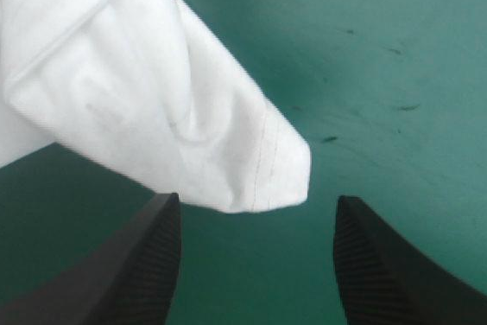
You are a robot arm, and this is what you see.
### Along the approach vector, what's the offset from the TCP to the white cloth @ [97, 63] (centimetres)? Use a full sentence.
Depth-wise, along the approach, the white cloth @ [97, 63] lies in front of the fingers by 3.0 centimetres.

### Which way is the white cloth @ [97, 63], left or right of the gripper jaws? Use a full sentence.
In the photo, the white cloth @ [97, 63] is found to the left of the gripper.

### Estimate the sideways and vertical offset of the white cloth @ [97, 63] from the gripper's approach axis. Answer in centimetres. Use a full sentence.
The sideways and vertical offset from the gripper's axis to the white cloth @ [97, 63] is 5.1 centimetres to the left and 4.0 centimetres up.

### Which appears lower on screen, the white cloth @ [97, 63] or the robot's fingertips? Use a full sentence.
In the photo, the robot's fingertips appear lower than the white cloth @ [97, 63].

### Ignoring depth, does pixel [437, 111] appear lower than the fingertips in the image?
No.

